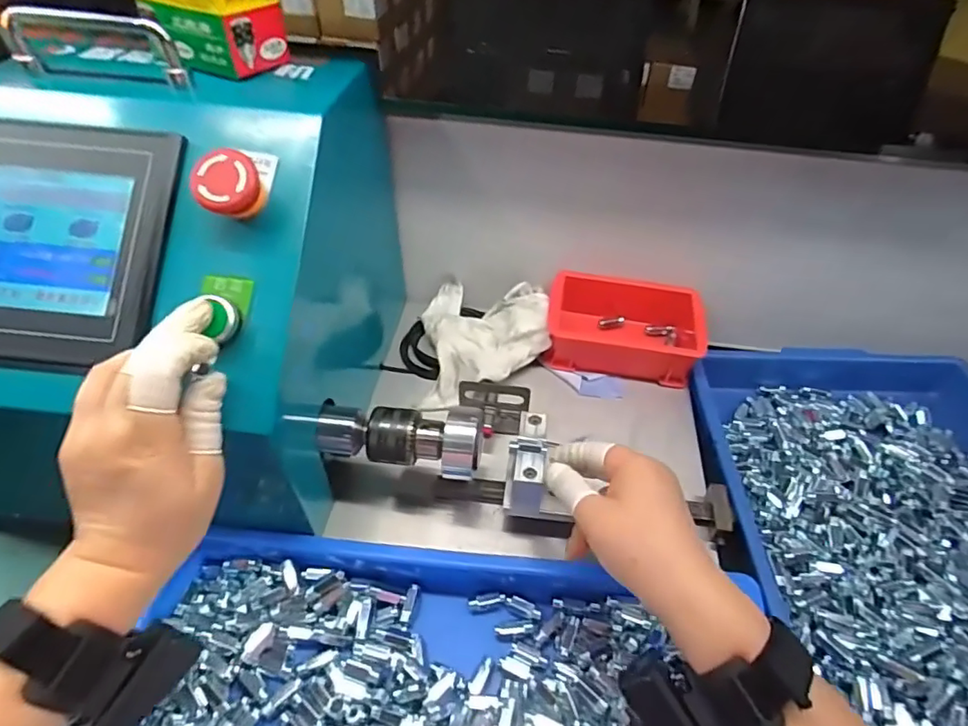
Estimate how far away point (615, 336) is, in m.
0.542
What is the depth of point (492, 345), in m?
0.532
